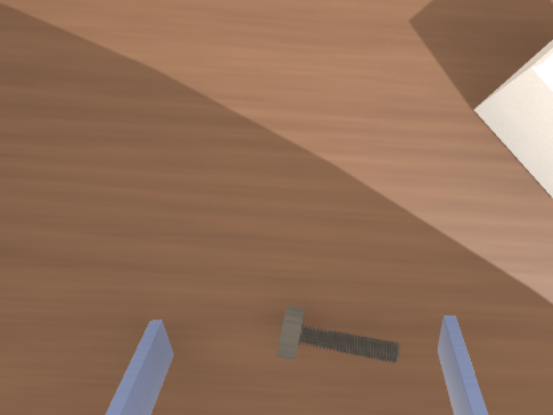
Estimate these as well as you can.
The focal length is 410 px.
Prompt: Estimate how far from the lens the bolt @ (330,340) is. (in inches) Digits only.
Response: 4.6

Prompt: How far does the spot at (341,198) sit from the bolt @ (330,340) (inches)? Digits only.
Response: 1.7

Prompt: I need the actual distance from the spot at (230,318) to the spot at (499,59), not the on-screen one. (in inches) Digits only.
Response: 4.6

Prompt: Where along the depth axis is the spot at (407,194), counting from the camera (inches)? Digits only.
Response: 4.9

Prompt: How far from the camera would you say the spot at (341,198) is (inches)? Digits only.
Response: 5.0

Prompt: Please report the distance between the lens and the spot at (499,59). (in inches) Digits only.
Response: 4.8

